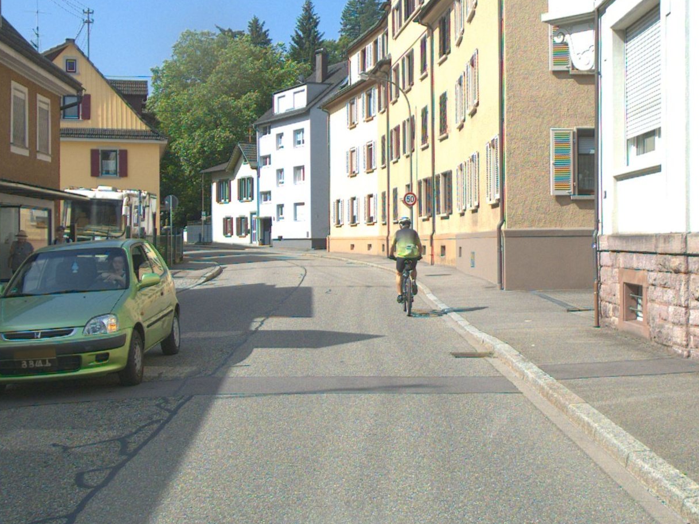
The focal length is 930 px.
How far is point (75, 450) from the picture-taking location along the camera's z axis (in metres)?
6.68

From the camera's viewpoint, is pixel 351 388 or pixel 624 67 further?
pixel 624 67

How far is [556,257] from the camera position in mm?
22015

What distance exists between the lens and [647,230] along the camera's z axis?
37.7 ft

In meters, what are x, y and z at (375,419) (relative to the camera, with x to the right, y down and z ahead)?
(0.21, 1.24, 7.68)

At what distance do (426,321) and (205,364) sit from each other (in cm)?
600

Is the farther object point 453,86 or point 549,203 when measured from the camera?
point 453,86

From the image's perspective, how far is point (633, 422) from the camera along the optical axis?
6.94 m

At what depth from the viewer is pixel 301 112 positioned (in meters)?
72.2

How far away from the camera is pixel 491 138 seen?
2469cm

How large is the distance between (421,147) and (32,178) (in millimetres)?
19844

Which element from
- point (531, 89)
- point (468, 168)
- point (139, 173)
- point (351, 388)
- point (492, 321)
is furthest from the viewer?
point (139, 173)

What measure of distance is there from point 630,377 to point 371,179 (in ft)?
145

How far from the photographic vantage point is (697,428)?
656 centimetres

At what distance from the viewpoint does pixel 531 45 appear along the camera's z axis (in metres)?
21.9

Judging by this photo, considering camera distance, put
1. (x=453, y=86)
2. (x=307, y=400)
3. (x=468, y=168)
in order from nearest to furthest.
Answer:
(x=307, y=400) → (x=468, y=168) → (x=453, y=86)

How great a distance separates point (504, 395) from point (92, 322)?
13.6ft

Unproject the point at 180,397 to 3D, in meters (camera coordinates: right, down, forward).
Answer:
(-1.58, 1.21, 8.78)

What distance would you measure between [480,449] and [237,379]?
3.64m

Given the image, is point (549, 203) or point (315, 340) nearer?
point (315, 340)

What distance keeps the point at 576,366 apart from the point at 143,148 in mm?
40044

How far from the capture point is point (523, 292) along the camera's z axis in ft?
70.0

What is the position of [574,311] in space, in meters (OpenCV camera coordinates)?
(4.20, 0.88, 17.28)
